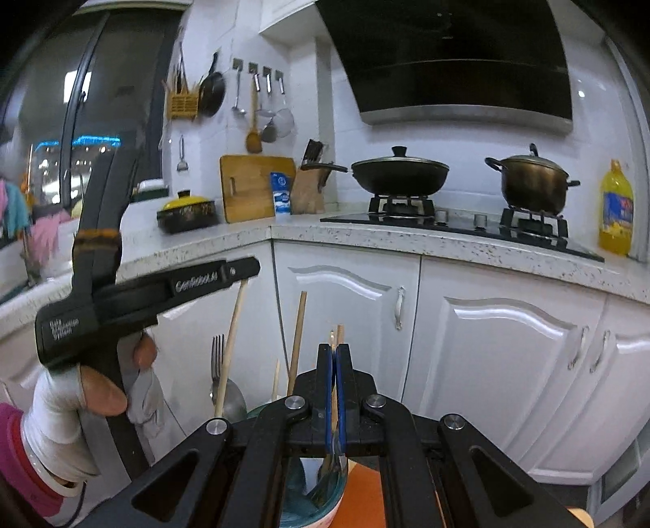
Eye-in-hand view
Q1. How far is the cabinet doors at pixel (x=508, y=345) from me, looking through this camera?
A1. Around 17 inches.

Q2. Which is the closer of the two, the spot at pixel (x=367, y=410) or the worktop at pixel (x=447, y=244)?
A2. The spot at pixel (x=367, y=410).

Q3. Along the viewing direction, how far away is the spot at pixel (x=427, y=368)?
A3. Around 22 inches.

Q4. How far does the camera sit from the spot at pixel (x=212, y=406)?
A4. Around 26 inches.

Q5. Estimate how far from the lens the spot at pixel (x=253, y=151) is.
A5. Around 36 inches.

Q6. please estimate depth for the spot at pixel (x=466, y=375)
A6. Around 20 inches.

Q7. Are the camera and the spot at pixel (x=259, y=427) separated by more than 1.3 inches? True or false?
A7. True.

